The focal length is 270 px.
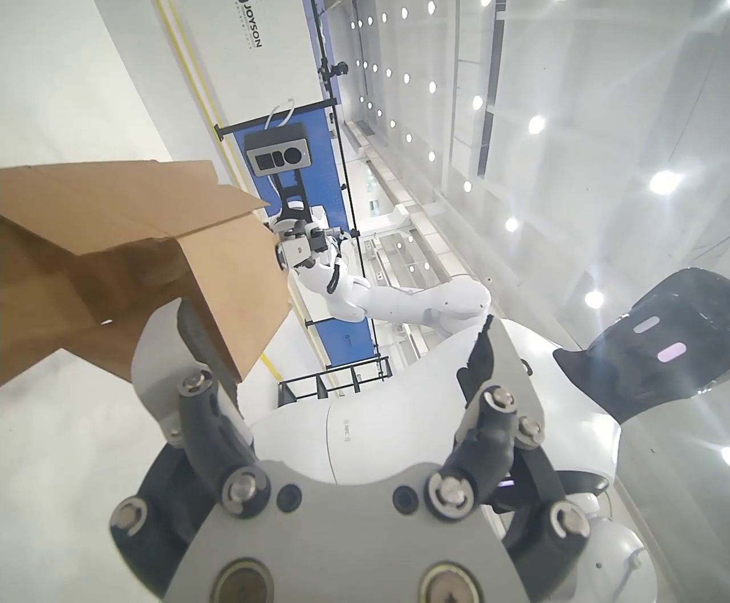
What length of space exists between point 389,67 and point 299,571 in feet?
27.553

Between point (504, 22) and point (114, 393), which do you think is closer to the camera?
point (114, 393)

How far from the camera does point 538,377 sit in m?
0.387

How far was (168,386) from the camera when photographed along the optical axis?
7.6 centimetres

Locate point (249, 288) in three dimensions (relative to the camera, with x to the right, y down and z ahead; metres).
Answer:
(-0.064, -0.012, 0.174)

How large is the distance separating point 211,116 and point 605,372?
3.230 meters

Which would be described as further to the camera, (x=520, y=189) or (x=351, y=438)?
(x=520, y=189)

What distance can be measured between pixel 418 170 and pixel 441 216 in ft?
4.619

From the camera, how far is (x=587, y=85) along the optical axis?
10.844 ft

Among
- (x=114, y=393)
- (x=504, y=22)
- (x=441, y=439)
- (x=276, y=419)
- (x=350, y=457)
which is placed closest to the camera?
(x=114, y=393)

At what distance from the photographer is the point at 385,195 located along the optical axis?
6.898m

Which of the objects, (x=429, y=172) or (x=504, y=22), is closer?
(x=504, y=22)

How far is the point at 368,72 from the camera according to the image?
6.423 metres

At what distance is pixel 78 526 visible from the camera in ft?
0.710

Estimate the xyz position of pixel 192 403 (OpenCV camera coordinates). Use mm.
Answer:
(-41, 26, 71)

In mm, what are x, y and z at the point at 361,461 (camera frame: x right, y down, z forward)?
(21, 255, 445)

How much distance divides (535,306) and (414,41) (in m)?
5.844

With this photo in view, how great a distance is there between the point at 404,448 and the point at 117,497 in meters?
0.373

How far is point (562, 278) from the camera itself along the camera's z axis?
4339mm

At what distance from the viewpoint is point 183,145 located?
6.332 feet

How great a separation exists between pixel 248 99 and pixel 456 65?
15.018 ft

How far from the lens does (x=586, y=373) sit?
42.9cm

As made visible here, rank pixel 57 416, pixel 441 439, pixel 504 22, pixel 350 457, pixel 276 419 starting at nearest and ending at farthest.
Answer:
pixel 57 416
pixel 441 439
pixel 350 457
pixel 276 419
pixel 504 22
